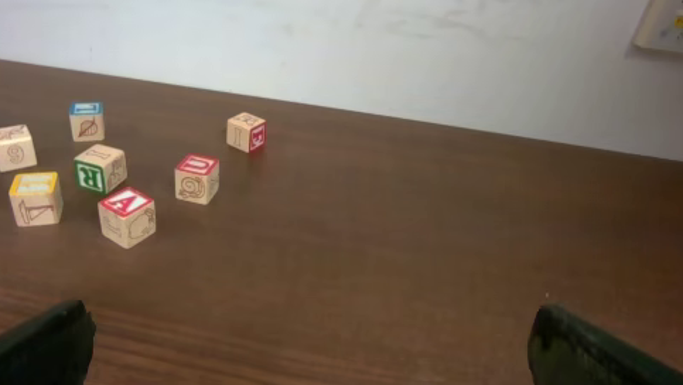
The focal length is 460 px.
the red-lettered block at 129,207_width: 1.7 inches
